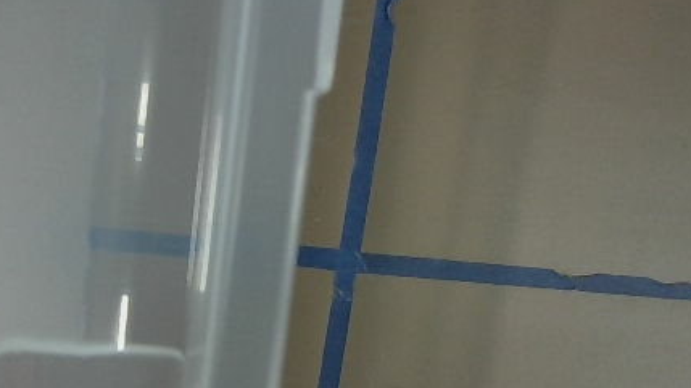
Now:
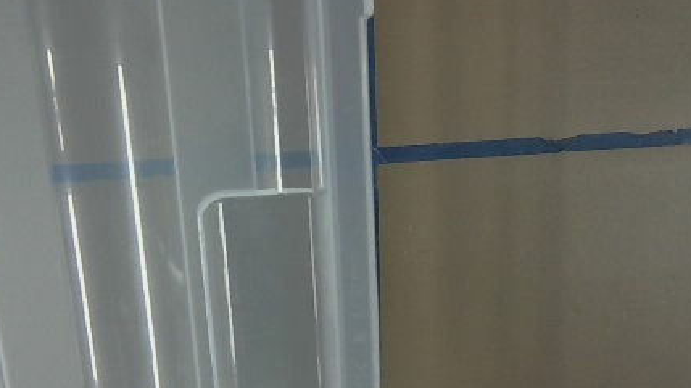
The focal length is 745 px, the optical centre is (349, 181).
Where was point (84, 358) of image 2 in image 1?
out of view
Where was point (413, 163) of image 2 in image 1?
[398, 278]
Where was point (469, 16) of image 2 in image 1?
[496, 112]
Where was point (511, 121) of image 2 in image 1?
[522, 245]
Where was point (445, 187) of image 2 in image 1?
[431, 313]
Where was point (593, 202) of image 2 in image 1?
[598, 354]
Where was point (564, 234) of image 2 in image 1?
[559, 387]
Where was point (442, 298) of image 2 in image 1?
out of view
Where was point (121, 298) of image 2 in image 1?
out of view
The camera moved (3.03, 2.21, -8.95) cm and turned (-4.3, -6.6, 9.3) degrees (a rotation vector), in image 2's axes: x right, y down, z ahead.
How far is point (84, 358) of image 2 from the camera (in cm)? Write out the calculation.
Same point in image 1: out of view, so can't triangulate
Estimated depth ≈ 44.0 cm
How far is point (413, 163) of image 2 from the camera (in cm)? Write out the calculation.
Same point in image 1: (398, 278)
Lens distortion: small
Corrected for the turn = (398, 278) rotated by (4.3, 6.6, -9.3) degrees = (495, 207)
Shift in x = 495 - 413 = 82 px
Pixels from centre = 495 - 349 = 146 px
Depth = (focal length × move right - pixels from centre × move ahead) / shift = (745 × 3.03 - 146 × (-8.95)) / 82 = (2257.35 - (-1306.7)) / 82 = 3564.05 / 82 = 43.5 cm
